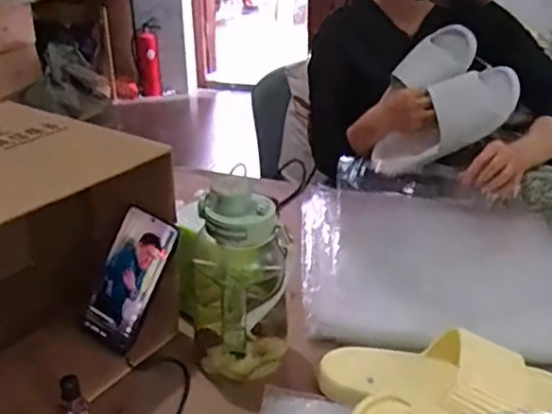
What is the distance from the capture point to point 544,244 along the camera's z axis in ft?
2.94

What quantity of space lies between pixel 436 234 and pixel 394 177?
19.6 cm

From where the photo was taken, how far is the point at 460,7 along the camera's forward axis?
1.16 meters

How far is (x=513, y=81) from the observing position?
1.05 metres

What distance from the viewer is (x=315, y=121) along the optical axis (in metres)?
1.36

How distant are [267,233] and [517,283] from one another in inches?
14.33

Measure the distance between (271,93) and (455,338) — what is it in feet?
3.37

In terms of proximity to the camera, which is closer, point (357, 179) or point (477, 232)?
point (477, 232)

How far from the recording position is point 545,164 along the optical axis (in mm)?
1078

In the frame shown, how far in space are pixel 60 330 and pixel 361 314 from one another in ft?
1.17

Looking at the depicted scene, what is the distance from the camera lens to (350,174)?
3.523ft

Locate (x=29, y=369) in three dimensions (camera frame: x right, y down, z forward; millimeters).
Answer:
(-254, 167, 642)

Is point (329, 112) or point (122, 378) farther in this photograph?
point (329, 112)

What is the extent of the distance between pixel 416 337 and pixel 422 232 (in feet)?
0.68

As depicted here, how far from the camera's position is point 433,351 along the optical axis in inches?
27.42

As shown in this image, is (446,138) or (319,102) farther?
(319,102)

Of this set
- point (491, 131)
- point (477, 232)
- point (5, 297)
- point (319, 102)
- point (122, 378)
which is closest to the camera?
point (122, 378)

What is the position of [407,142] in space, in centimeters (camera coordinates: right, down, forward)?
(22.7, -11.2, 110.9)

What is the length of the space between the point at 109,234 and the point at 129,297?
0.08m

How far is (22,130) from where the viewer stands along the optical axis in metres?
0.70

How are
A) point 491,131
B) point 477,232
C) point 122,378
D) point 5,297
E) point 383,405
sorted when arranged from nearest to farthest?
point 383,405
point 122,378
point 5,297
point 477,232
point 491,131

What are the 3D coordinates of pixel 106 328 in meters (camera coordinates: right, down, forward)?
(-0.195, 0.139, 0.719)

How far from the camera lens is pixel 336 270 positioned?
0.82 m
